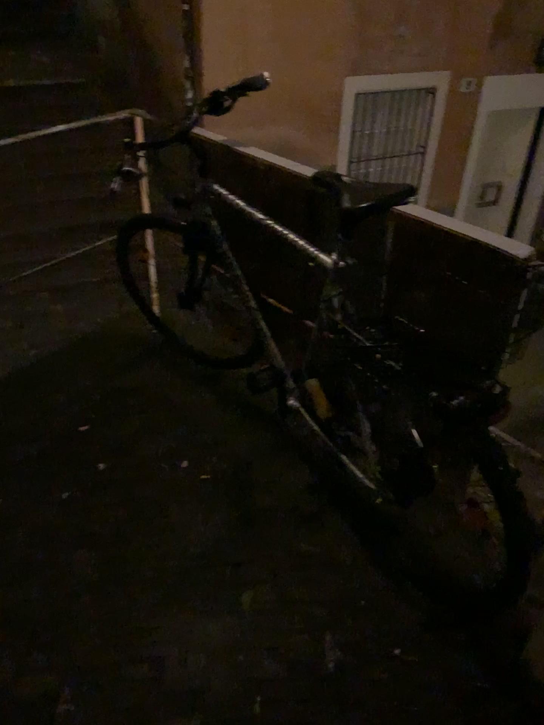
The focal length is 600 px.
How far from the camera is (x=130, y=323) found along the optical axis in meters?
2.73

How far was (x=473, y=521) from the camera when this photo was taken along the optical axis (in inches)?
56.9

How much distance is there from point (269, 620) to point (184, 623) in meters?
0.22

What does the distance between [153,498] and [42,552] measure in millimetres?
346

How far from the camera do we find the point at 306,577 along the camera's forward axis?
1.65 meters

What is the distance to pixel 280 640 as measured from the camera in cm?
150

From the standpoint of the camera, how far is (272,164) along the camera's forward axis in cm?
186

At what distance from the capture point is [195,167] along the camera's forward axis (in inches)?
70.2

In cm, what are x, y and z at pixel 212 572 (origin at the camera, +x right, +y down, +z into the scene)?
(-16, 60, 166)

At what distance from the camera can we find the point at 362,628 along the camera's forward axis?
1.53 meters

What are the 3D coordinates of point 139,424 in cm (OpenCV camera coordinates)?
(-47, 25, 216)

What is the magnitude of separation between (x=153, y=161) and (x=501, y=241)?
3.67 feet

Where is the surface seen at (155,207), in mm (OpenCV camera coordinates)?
(-391, -503, 2047)

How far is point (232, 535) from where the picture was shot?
1.77m

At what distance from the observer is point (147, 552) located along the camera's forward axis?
5.59ft

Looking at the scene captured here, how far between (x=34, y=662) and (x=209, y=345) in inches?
51.5
